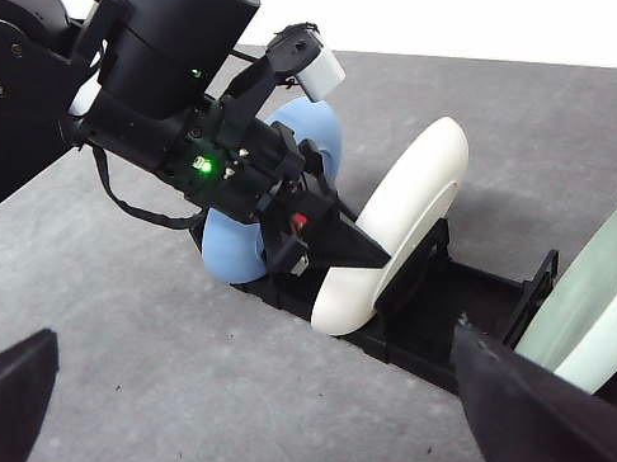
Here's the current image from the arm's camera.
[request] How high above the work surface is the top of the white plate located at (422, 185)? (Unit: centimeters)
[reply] 19.0 centimetres
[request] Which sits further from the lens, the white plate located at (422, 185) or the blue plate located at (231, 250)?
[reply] The blue plate
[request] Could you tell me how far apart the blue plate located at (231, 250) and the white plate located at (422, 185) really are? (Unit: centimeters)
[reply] 18.5 centimetres
